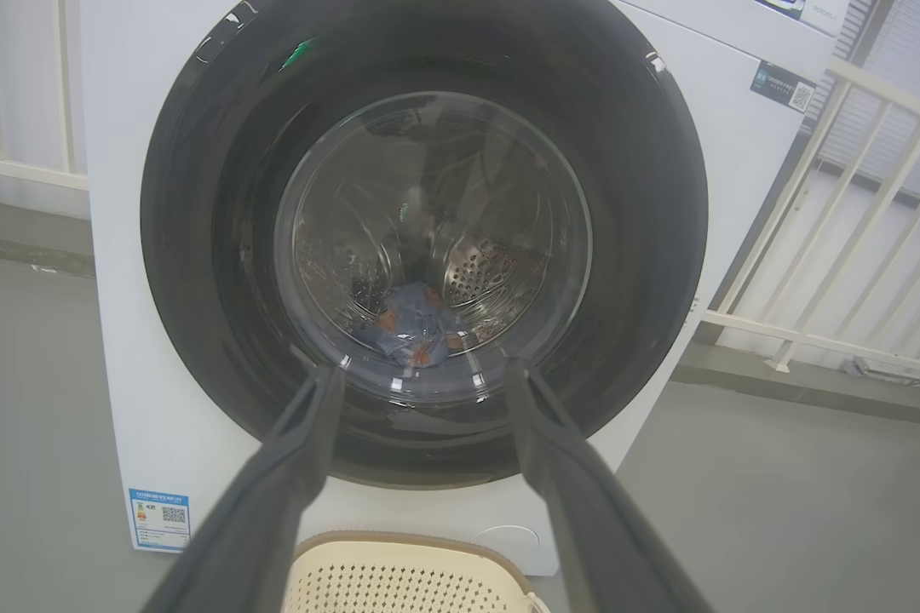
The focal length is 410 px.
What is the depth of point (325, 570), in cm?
49.1
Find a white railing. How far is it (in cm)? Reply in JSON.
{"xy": [876, 347], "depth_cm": 158.8}
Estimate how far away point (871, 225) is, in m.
1.354
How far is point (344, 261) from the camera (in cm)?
41.5
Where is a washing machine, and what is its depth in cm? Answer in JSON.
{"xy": [425, 188], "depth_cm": 38.6}
